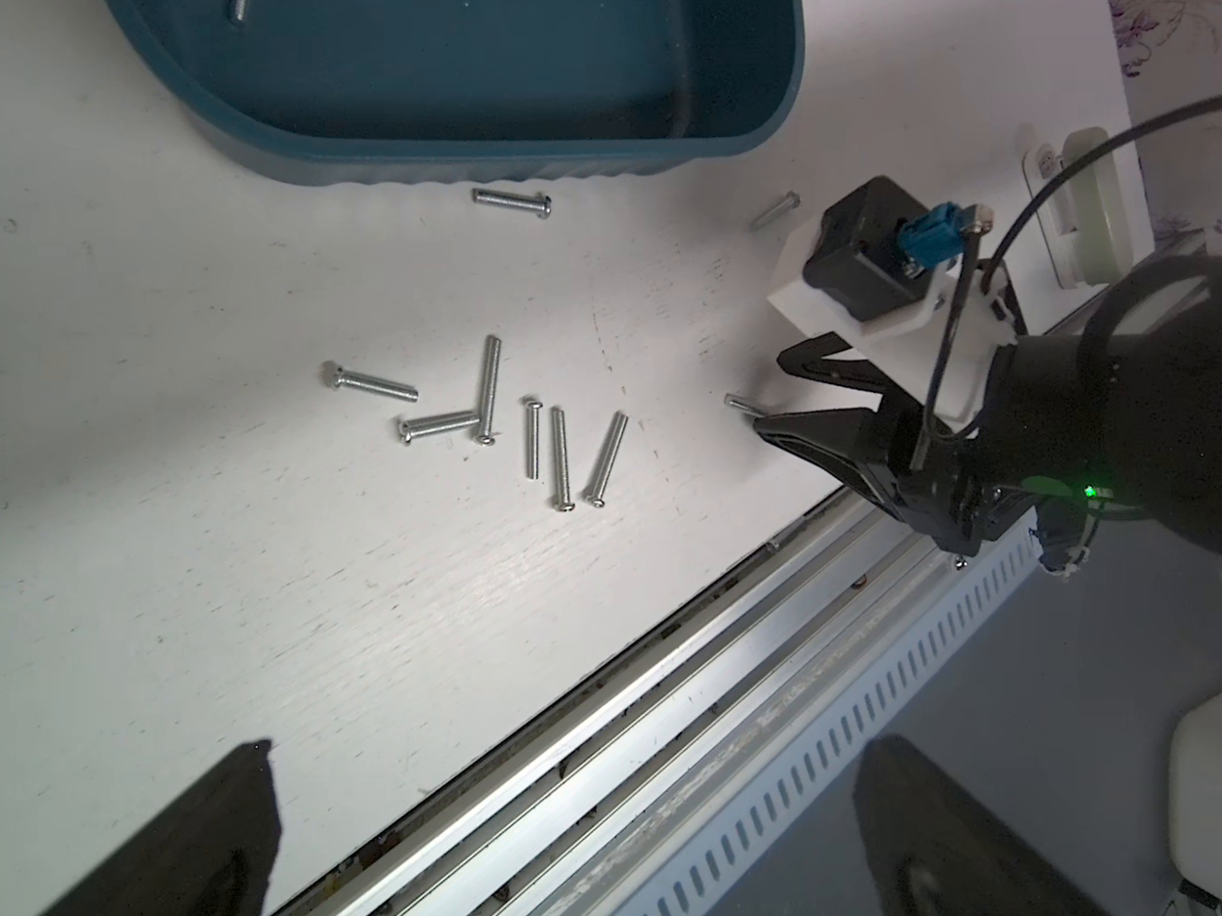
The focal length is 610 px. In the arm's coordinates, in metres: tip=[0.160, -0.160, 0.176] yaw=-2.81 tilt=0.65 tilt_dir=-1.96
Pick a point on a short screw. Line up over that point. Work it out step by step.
Short screw: at (343, 377)
Going straight down, the gripper lands at: (390, 562)
Offset right in the image ≈ -0.019 m
Offset up in the image ≈ 0.069 m
Image right, in the arm's axes = (cos(yaw), sin(yaw)) = (cos(-2.81), sin(-2.81)) = (-0.946, -0.326)
Image up, in the arm's axes = (-sin(yaw), cos(yaw)) = (0.326, -0.946)
Move = offset right × image right + offset up × image up = -0.019 × (-0.946, -0.326) + 0.069 × (0.326, -0.946) = (0.040, -0.059) m
Goal = tip + move = (0.160, -0.160) + (0.040, -0.059) = (0.200, -0.219) m
Distance to move = √(0.040² + (-0.059)²) = 0.071 m
Lined up before the move (within 0.02 m)? 0.071 ≥ 0.02, so no
